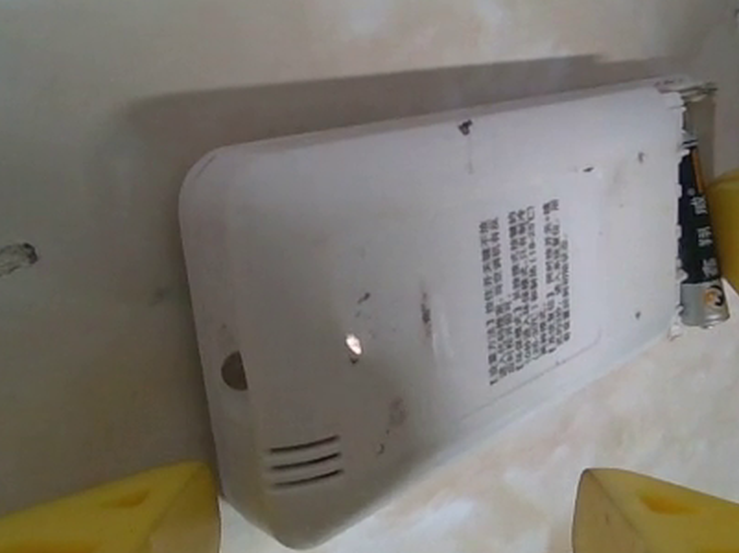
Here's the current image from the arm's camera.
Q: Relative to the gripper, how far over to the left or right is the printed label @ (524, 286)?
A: Maybe 1.9 cm to the right.
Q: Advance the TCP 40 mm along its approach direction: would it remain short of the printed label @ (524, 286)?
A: no
